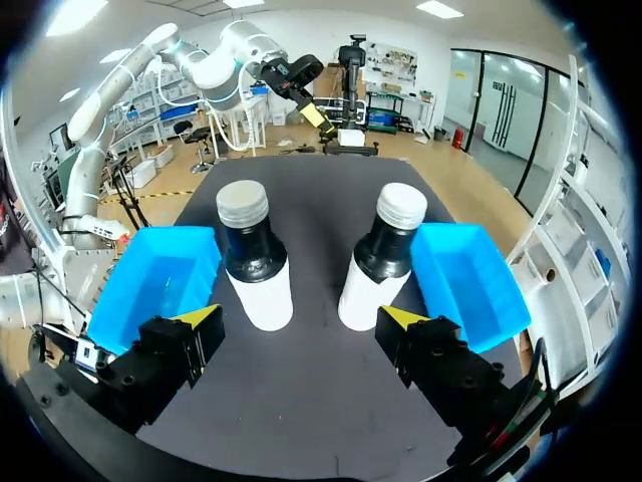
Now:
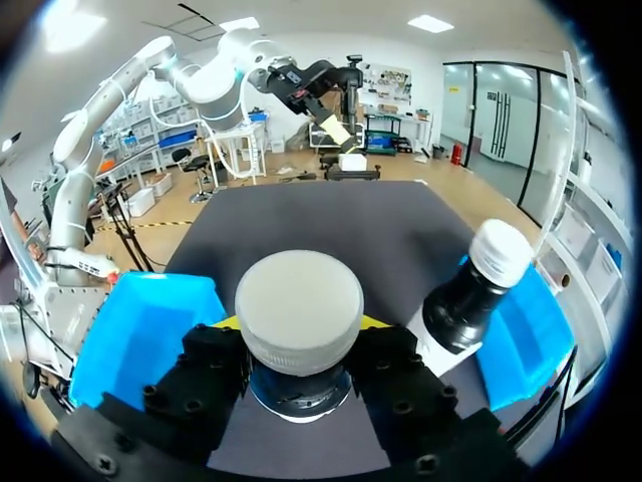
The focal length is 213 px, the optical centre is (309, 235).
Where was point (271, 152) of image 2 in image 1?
[272, 124]
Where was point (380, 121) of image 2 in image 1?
[382, 99]
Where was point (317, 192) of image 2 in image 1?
[309, 165]
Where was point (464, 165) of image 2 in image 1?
[465, 149]
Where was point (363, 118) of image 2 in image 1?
[365, 96]
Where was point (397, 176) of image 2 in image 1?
[393, 154]
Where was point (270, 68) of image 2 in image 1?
[262, 62]
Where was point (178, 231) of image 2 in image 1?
[179, 201]
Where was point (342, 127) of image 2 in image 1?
[319, 112]
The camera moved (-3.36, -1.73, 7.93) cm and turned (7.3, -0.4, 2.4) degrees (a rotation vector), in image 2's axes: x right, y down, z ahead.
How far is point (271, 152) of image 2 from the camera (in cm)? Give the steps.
Same point in image 1: (272, 124)
Lens distortion: too large to triangulate
Estimated depth ≈ 378.6 cm
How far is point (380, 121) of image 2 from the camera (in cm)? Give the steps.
Same point in image 1: (382, 99)
Lens distortion: too large to triangulate
Estimated depth ≈ 372.0 cm
